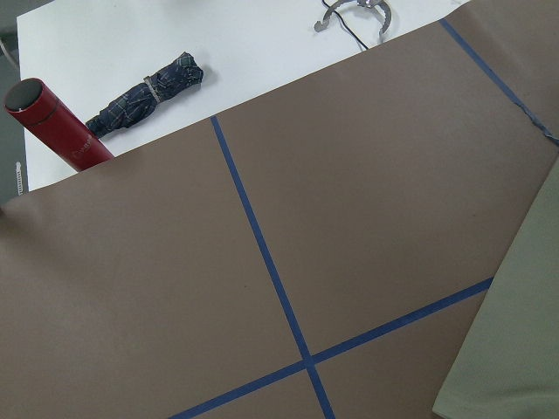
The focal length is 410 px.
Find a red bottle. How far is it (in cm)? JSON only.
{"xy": [30, 102], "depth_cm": 55.9}
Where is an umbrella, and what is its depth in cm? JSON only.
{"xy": [134, 105], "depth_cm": 78.0}
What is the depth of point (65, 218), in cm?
61.2
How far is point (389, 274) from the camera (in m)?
0.49
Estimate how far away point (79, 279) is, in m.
0.56
